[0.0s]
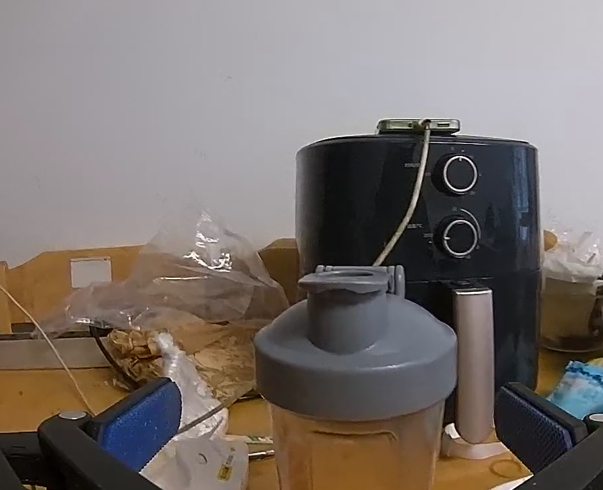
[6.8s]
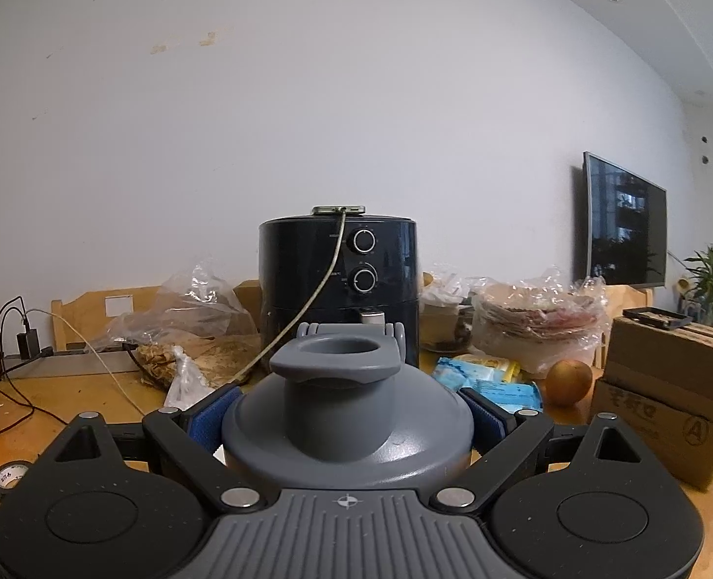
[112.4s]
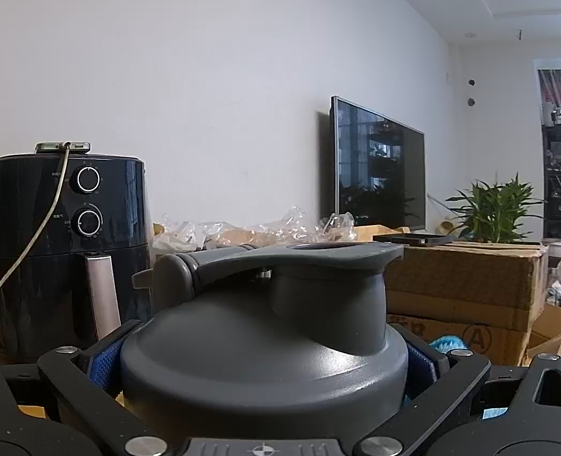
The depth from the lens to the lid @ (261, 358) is 8.9cm.
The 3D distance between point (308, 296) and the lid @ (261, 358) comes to 1.8cm.
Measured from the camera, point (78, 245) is 46.6cm away.
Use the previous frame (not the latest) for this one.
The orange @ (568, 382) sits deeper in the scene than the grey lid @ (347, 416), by 40.3cm.
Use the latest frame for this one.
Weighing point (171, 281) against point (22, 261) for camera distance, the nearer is point (171, 281).
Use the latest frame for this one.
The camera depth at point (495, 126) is 289.4cm.
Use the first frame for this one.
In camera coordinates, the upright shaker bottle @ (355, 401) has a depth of 18.4cm.
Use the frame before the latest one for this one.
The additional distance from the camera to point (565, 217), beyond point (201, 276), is 57.4cm.
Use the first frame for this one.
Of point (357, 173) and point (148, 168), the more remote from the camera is point (148, 168).
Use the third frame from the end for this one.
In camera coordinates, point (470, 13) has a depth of 85.5cm.
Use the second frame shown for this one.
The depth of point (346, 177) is 95.8cm.
